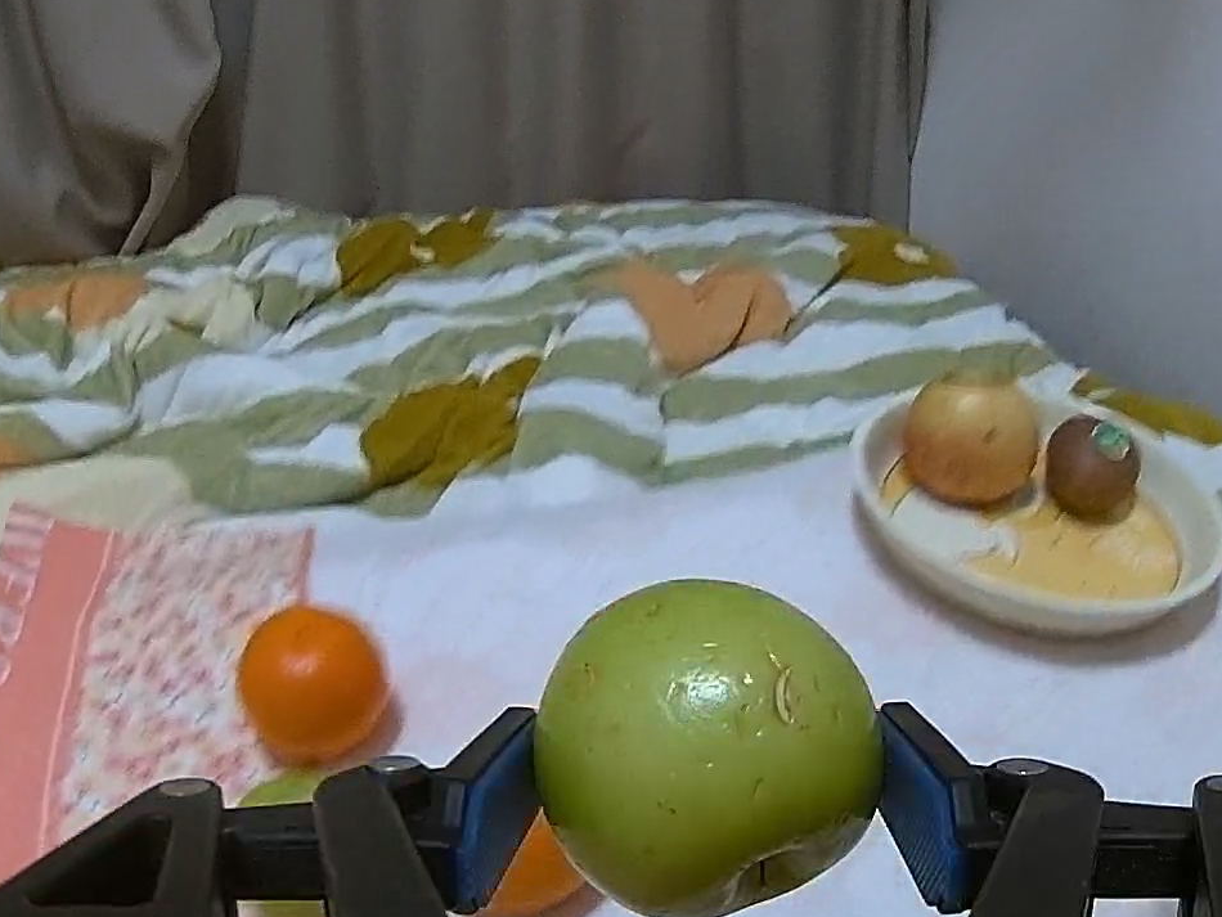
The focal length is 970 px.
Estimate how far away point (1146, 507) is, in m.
0.497
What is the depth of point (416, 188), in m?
1.428
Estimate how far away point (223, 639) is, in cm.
37.7
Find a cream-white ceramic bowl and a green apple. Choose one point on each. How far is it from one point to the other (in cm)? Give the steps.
Cream-white ceramic bowl: pixel (1191, 509), depth ≈ 47.2 cm
Green apple: pixel (705, 729), depth ≈ 12.0 cm
Gap in the image plane ≈ 26.0 cm
Depth gap = 47.2 − 12.0 = 35.2 cm
Straight-line distance = √(gap in the image plane² + depth gap²) = √(26.0² + 35.2²) = 43.8 cm
